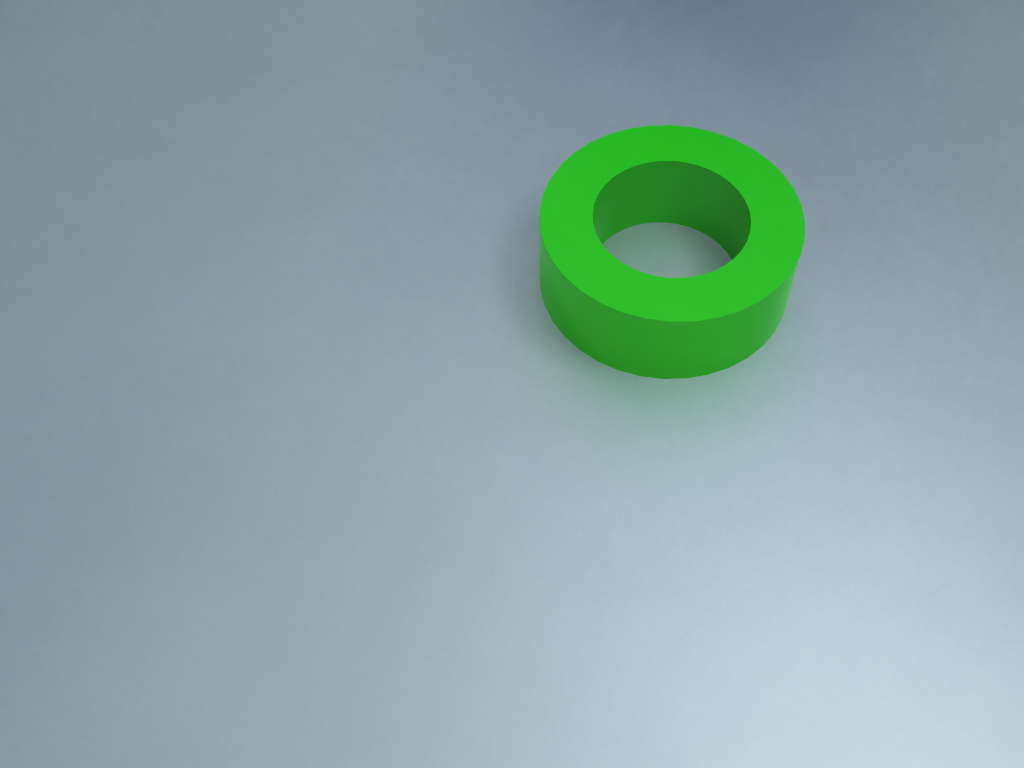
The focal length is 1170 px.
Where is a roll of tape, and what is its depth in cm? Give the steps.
Position in the image: (684, 194)
Edges: (540, 251), (801, 251)
Size in the image = 801 - 540 = 261 px
True size ≈ 5.2 cm
Distance = focal length * true size / size in the image = 1170 * 5.2 / 261 = 23.3 cm
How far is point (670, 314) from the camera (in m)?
0.222
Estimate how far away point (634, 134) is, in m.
0.250
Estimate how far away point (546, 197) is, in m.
0.240
